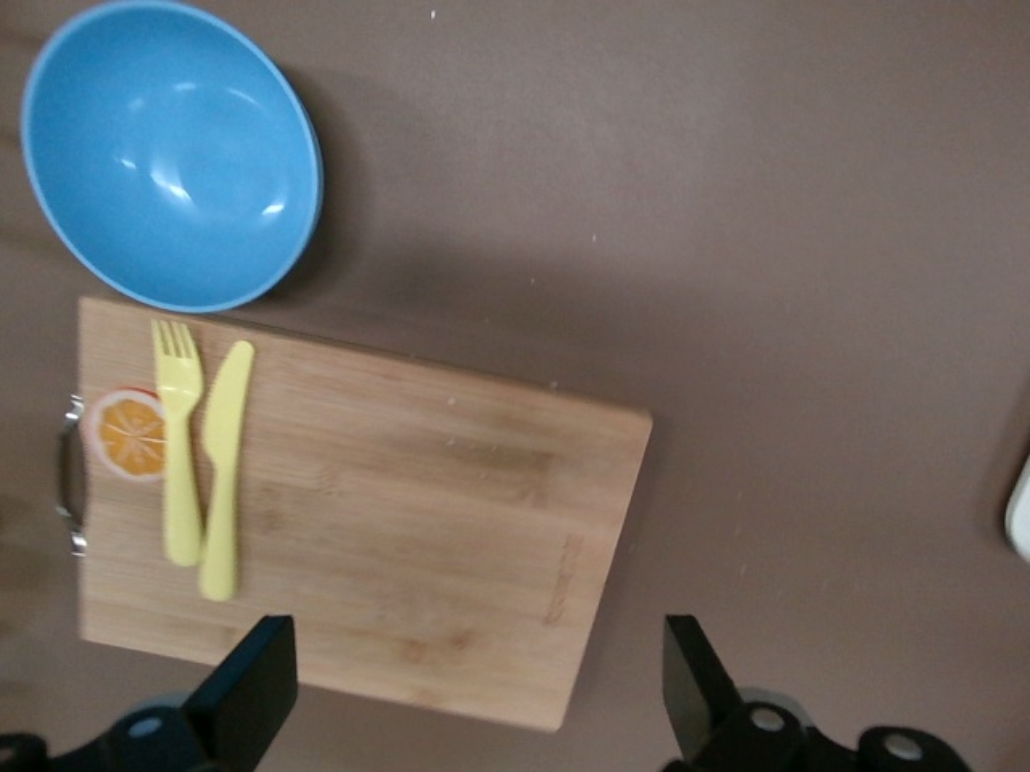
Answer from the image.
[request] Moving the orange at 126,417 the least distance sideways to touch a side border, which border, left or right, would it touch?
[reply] left
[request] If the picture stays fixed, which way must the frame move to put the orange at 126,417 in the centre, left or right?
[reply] left
